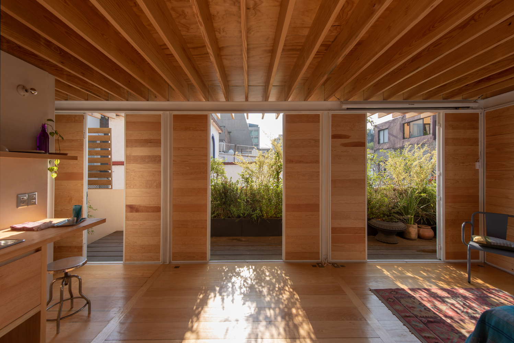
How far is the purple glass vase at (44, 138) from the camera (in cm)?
190.0
